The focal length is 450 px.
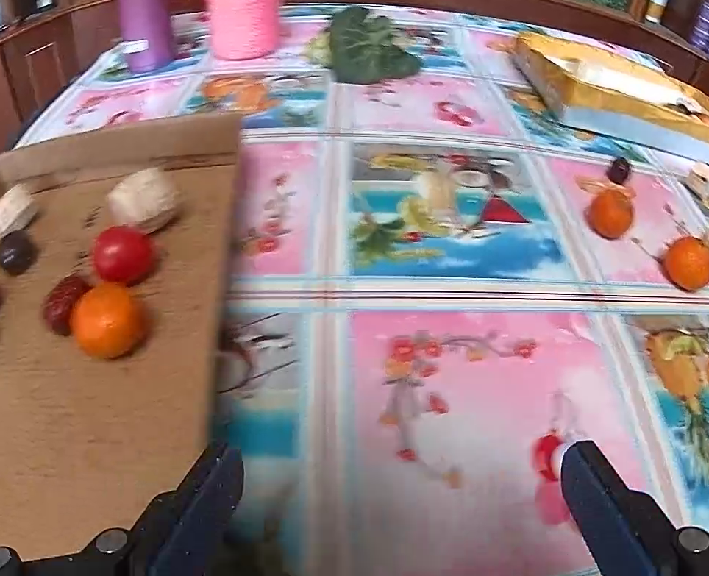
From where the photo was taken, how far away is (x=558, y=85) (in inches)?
13.77

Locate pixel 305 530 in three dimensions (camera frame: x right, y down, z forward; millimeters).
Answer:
(-19, 85, 143)

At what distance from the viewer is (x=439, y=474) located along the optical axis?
0.158m

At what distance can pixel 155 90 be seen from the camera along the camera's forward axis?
38.8cm

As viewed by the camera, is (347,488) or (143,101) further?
(143,101)

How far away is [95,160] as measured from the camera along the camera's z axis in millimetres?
269

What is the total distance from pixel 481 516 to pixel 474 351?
76 mm

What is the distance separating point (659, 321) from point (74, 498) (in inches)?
11.83

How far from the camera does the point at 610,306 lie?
219 millimetres

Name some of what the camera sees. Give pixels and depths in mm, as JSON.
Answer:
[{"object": "green leaf", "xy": [369, 46], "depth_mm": 383}, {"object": "dark plum", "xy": [16, 252], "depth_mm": 209}, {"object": "flat cardboard tray", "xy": [38, 414], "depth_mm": 162}, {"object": "red tomato", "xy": [123, 254], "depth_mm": 198}]

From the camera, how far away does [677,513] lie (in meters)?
0.139

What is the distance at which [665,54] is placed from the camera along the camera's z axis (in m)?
1.082

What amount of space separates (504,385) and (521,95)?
0.337 metres

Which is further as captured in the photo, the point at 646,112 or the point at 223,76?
the point at 223,76

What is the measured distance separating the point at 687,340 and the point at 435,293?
0.151 metres

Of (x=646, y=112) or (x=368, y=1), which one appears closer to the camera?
(x=646, y=112)

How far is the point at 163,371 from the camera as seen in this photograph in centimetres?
18.2

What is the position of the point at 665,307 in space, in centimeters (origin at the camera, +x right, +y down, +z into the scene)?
(18.2, 0.9, 22.1)
